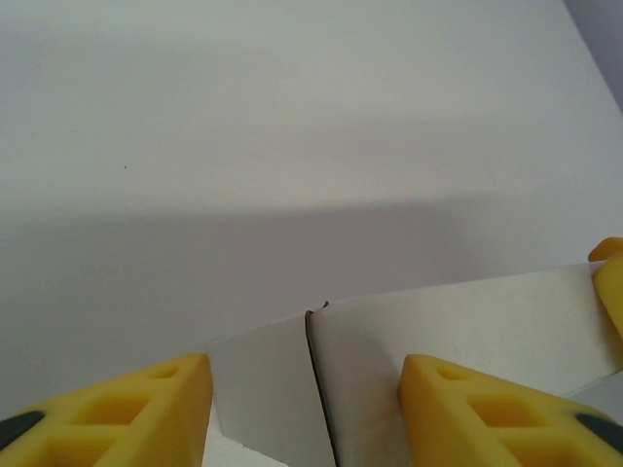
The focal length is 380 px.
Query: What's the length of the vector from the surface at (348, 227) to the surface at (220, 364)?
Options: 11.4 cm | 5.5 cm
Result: 11.4 cm
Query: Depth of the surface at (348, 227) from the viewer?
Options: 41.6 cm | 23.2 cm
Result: 23.2 cm
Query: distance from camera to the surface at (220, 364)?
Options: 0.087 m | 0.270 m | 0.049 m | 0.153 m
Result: 0.153 m
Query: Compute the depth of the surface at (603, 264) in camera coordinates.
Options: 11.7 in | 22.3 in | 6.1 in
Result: 6.1 in
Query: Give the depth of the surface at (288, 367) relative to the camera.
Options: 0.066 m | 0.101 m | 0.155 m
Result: 0.101 m
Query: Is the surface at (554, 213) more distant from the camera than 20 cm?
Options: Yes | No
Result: Yes
